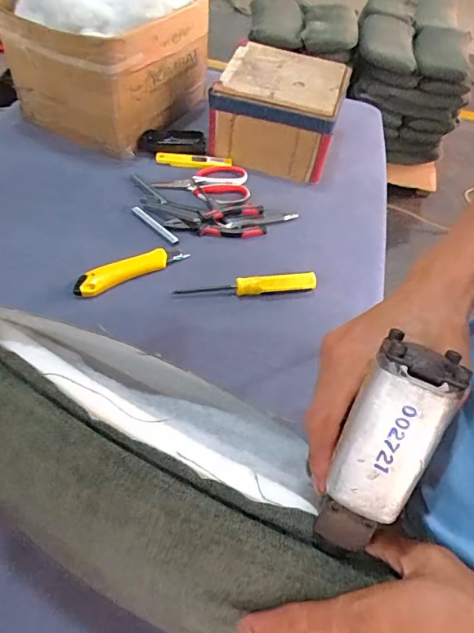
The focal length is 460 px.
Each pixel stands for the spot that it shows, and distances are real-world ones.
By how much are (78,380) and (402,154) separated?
198.2 centimetres

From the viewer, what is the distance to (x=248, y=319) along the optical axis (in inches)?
24.34

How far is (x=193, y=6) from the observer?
31.97 inches

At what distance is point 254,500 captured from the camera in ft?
0.901

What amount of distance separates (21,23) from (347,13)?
1791mm

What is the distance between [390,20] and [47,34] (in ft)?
5.687

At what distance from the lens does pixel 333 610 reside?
255 millimetres

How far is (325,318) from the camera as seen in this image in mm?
638

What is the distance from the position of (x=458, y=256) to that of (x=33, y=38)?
77.6cm

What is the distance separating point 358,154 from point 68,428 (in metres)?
0.782

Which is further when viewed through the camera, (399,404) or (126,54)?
(126,54)

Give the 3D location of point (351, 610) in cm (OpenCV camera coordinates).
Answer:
(6.1, 15.8, 24.8)

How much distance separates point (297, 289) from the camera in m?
0.649

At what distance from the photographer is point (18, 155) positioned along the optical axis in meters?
0.791

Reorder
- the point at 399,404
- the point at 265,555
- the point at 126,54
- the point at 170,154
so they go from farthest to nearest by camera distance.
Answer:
the point at 170,154 → the point at 126,54 → the point at 265,555 → the point at 399,404

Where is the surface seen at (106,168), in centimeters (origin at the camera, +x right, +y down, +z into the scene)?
(-22.9, -25.9, 80.8)

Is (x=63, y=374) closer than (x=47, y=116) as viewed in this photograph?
Yes

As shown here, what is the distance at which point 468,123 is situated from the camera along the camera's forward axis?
2379mm

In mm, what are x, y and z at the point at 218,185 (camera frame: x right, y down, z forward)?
(-32, -227, 796)

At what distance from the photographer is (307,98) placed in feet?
2.514

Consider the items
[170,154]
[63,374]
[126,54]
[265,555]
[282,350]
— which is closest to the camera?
[265,555]

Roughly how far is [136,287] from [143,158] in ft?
1.052

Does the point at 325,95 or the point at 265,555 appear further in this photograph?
the point at 325,95
